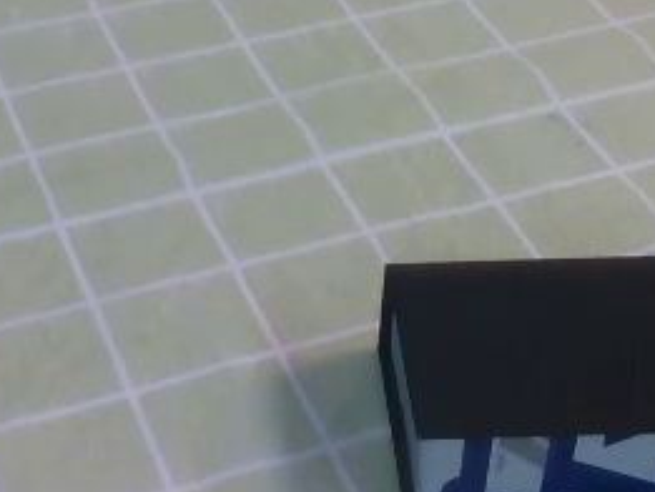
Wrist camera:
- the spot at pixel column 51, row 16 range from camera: 615mm
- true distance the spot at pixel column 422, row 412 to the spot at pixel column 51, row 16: 284mm
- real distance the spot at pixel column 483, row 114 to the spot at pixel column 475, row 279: 148mm
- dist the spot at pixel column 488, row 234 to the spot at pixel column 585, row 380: 116mm
